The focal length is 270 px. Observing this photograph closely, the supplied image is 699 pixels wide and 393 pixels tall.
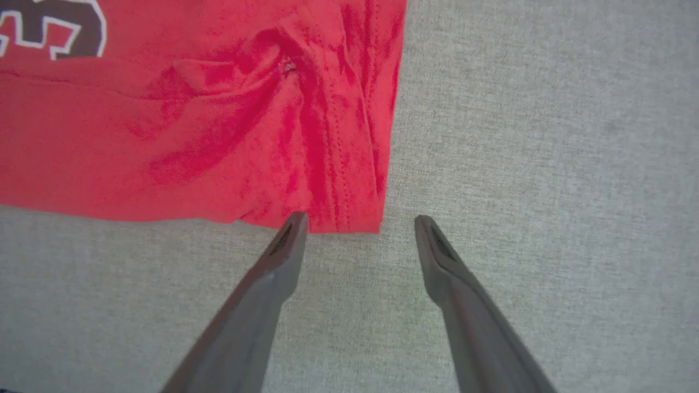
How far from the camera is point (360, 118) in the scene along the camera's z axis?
4.52 inches

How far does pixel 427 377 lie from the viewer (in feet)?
0.428

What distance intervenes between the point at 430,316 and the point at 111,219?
15.7 centimetres

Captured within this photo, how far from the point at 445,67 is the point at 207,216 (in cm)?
12.7

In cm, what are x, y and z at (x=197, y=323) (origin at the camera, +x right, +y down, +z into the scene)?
(-7.5, 6.3, 13.0)

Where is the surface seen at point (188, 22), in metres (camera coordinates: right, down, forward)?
(-0.073, -0.077, 0.118)

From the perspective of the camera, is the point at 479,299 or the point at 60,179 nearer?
the point at 479,299

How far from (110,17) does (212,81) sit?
0.064 m

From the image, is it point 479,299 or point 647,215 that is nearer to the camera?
point 479,299

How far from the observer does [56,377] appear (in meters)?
0.138

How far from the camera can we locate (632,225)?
0.125 m

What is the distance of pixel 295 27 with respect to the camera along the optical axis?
109 millimetres

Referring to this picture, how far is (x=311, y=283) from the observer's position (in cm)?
12.7

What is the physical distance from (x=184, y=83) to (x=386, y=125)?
0.091 metres

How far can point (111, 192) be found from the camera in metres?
0.122

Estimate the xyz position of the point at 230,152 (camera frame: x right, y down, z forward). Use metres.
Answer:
(-0.052, -0.019, 0.116)

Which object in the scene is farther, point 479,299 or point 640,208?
point 640,208

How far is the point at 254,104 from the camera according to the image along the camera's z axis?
0.382ft

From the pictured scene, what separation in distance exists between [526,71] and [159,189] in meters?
0.176

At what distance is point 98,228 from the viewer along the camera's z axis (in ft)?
0.417

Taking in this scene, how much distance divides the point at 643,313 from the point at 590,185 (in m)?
0.072
